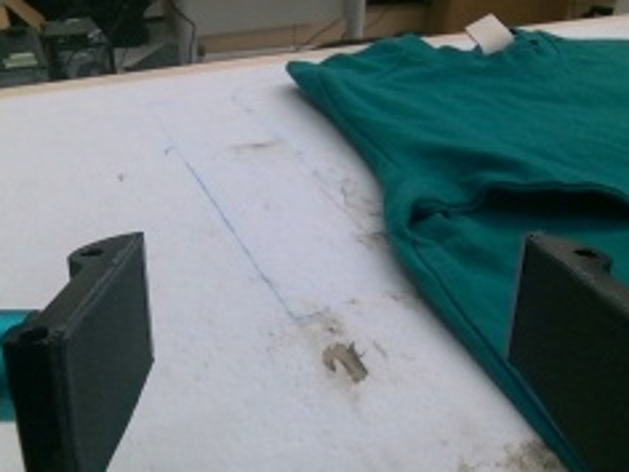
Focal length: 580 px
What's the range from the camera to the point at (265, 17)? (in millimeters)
1872
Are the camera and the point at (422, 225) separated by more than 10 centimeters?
yes
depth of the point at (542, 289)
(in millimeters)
100
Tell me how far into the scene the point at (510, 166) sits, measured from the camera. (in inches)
10
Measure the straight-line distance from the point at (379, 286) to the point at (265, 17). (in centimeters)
182
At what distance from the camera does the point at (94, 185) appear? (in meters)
0.26
